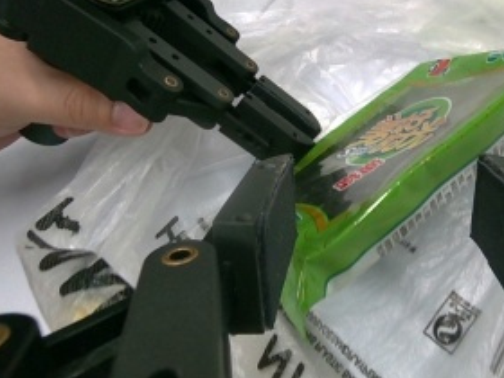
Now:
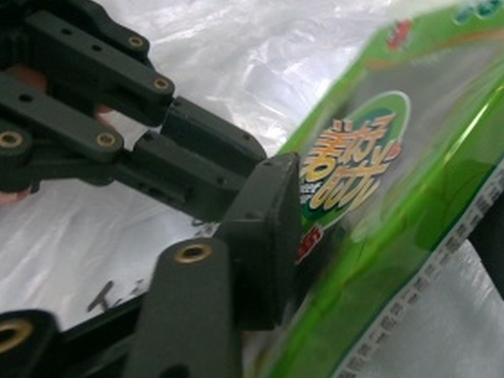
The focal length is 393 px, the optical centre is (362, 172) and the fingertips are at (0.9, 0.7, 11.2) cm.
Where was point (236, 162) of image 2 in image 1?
[301, 126]
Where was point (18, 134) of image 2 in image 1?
[175, 79]
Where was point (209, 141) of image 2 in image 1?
[283, 109]
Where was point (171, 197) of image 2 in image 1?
[259, 141]
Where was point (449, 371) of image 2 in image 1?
[451, 285]
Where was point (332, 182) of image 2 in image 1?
[385, 142]
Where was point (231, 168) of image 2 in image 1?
[301, 129]
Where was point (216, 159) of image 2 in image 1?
[292, 121]
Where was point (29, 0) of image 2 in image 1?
out of view
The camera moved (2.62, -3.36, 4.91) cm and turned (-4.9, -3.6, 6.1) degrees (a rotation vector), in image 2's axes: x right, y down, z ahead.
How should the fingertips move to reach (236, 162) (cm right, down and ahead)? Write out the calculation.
Match in image 1: (301, 126)
Lens distortion: small
With the camera's turn undone = (301, 126) rotated by (4.9, 3.6, -6.1) degrees = (319, 98)
Parallax in x = 319 − 236 = 83 px
Pixels from centre = 319 − 362 = -43 px
Depth = (focal length × move right − pixels from centre × move ahead) / parallax = (393 × 2.62 − (-43) × 4.91) / 83 = (1029.66 − (-211.13)) / 83 = 1240.79 / 83 = 14.9 cm
Right of the camera = (x − centre x) × depth / focal length = (236 − 362) × 14.9 / 393 = -4.8 cm
Down from the camera = (y − centre y) × depth / focal length = (162 − 172) × 14.9 / 393 = -0.4 cm
From the fingertips = (right, down, depth) − fingertips = (-4.8, -0.4, 14.9) − (0.9, 0.7, 11.2) = (-5.7, -1.1, 3.7) cm
Is that point where the fingertips would close? no
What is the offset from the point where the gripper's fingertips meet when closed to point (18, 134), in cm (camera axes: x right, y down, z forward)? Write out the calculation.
Match in image 1: (175, 79)
Lens distortion: small
With the camera's turn undone = (175, 79) rotated by (4.9, 3.6, -6.1) degrees = (190, 65)
Parallax in x = 190 − 18 = 172 px
Pixels from centre = 190 − 362 = -172 px
Depth = (focal length × move right − pixels from centre × move ahead) / parallax = (393 × 2.62 − (-172) × 4.91) / 172 = (1029.66 − (-844.52)) / 172 = 1874.18 / 172 = 10.9 cm
Right of the camera ≈ -9.7 cm
Down from the camera ≈ -1.1 cm
From the fingertips = (right, down, depth) − fingertips = (-9.7, -1.1, 10.9) − (0.9, 0.7, 11.2) = (-10.6, -1.8, -0.3) cm
Is that point where the fingertips would close? no
